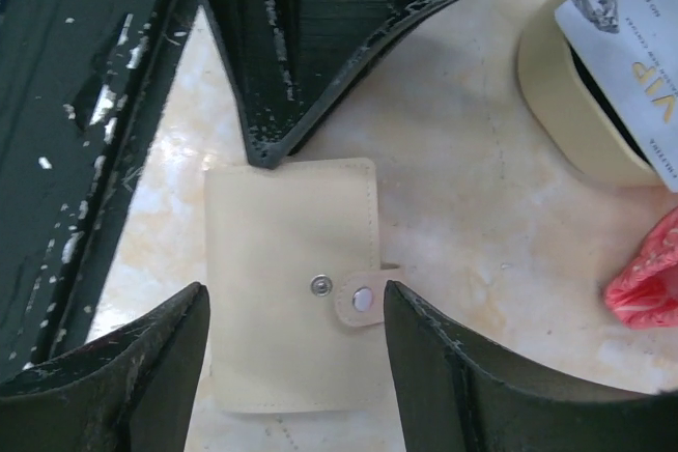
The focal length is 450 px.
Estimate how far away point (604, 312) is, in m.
0.222
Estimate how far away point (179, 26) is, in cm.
20.4
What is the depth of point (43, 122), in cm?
19.8
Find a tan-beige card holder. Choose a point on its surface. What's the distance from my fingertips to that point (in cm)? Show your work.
Where the fingertips would meet: pixel (296, 293), depth ≈ 14.9 cm
Tan-beige card holder: pixel (297, 277), depth ≈ 19.2 cm
Ahead = object depth - fingertip depth = 19.2 - 14.9 = 4.3 cm
Right of the fingertips ≈ -0.1 cm
Down from the fingertips ≈ -0.1 cm
Straight-line distance = √(ahead² + right² + down²) = √(4.3² + (-0.1)² + (-0.1)²) = 4.3 cm
